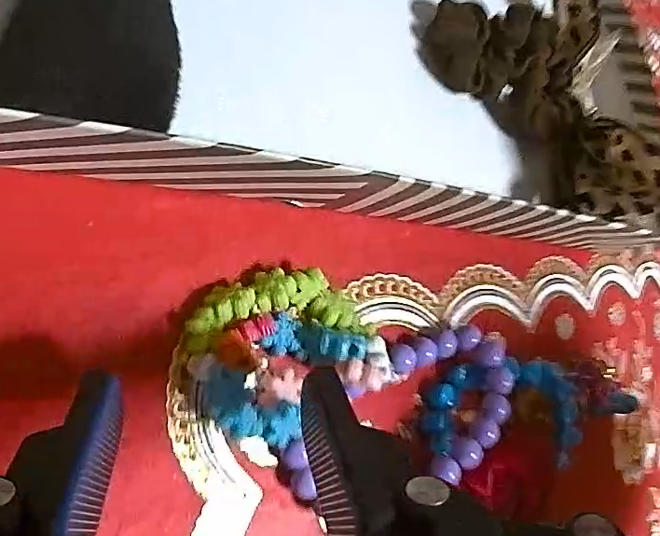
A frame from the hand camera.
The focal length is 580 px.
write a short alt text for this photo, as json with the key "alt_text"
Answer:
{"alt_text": "colourful beaded jewellery in a red container with a striped rim, seen past two dark gripper fingers"}
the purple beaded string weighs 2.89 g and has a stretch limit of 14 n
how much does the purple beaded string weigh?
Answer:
it weighs 2.89 g.
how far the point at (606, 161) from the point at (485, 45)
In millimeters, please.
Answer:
Roughly 68 millimeters
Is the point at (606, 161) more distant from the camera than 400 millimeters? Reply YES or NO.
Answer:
NO
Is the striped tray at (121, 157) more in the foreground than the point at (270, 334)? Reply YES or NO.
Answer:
YES
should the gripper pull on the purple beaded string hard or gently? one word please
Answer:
gently
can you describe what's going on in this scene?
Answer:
a gripper is held over a red container with a striped edge and a scalloped white and gold pattern inside. a tangle of bright beaded pieces in green, blue, pink and purple lies in it. beyond the rim there's a pale surface and some bunched brown spotted fabric.
